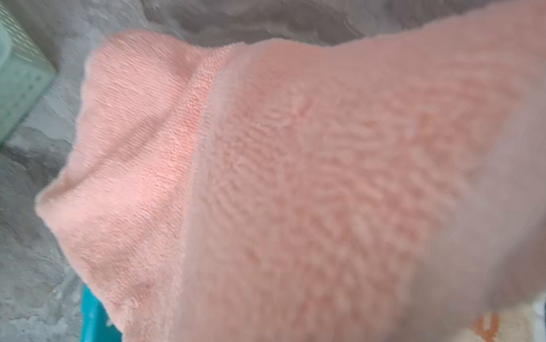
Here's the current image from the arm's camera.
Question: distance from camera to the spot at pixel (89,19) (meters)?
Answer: 0.355 m.

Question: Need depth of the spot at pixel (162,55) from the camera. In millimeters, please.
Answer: 209 mm.

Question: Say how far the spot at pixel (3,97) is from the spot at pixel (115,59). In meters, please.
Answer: 0.220 m.

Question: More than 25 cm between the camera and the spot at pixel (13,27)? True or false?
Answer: True.

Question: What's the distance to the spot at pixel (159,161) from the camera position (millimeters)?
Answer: 203 mm.

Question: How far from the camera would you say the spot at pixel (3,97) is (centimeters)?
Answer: 31.3 cm.

